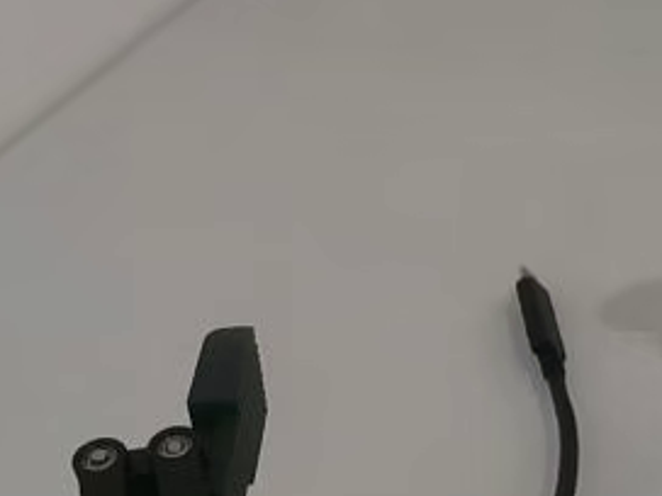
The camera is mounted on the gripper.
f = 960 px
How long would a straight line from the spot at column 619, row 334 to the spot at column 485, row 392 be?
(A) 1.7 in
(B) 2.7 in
(A)
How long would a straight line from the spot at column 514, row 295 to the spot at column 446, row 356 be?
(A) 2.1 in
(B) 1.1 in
(B)
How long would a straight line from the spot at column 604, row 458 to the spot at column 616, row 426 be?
0.4 in
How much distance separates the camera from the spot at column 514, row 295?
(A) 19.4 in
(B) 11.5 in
(B)
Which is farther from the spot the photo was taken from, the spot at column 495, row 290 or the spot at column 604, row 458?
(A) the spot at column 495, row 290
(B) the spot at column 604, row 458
(A)
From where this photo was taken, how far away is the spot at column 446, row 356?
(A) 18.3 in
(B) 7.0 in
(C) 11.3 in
(C)
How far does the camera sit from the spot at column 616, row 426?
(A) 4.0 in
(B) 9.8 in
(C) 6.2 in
(B)
